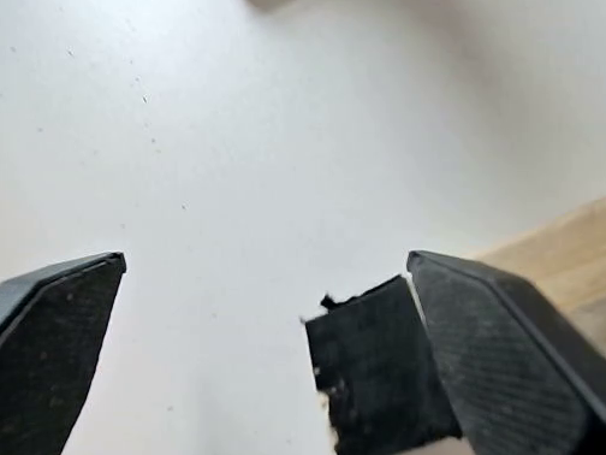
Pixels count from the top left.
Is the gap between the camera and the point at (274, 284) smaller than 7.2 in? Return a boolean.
true

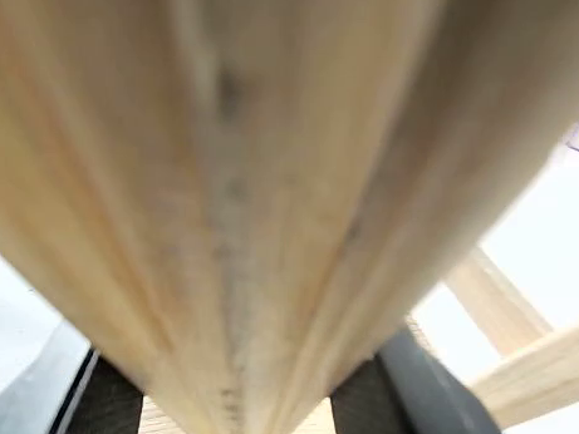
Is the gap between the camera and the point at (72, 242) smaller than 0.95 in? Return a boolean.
false

